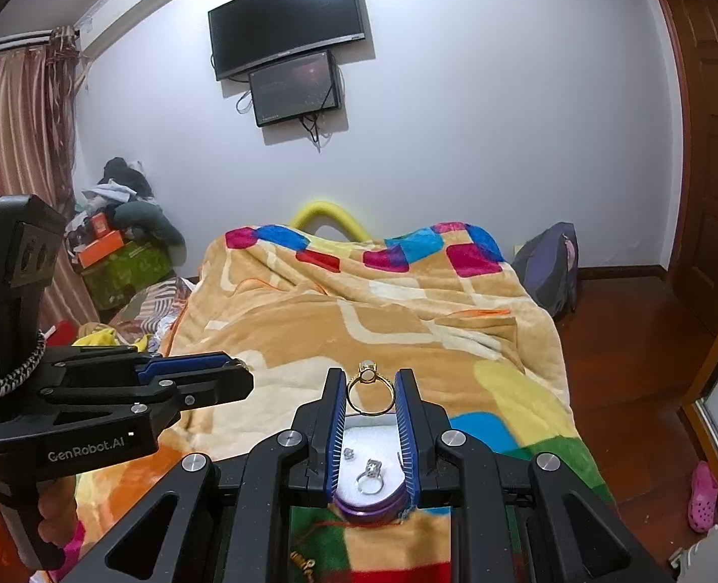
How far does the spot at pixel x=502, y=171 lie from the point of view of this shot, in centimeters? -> 125.9 centimeters
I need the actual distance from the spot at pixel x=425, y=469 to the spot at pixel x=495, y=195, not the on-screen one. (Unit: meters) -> 1.486 meters
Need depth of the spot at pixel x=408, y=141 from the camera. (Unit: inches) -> 49.9 inches
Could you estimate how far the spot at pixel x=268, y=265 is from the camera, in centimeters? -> 69.2 centimeters
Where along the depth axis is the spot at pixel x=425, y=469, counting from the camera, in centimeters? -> 6.8 centimeters
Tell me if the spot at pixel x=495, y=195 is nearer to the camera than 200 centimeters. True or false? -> True
